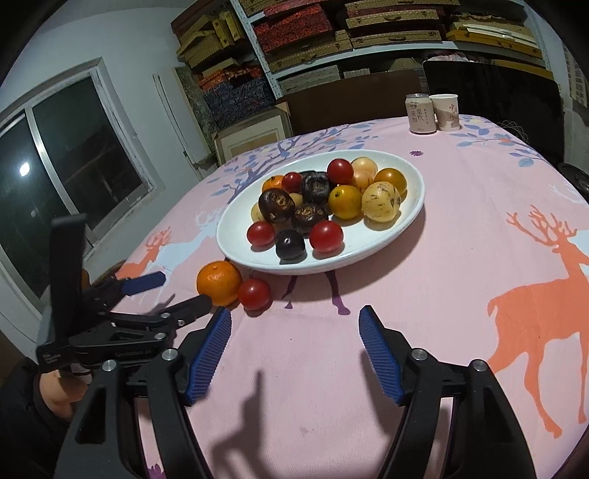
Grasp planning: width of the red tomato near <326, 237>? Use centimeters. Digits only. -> 3.1
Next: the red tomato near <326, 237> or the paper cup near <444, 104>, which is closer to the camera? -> red tomato
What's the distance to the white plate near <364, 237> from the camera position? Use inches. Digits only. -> 8.5
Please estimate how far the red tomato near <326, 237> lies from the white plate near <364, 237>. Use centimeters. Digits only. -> 4.4
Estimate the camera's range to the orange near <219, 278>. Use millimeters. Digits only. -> 203
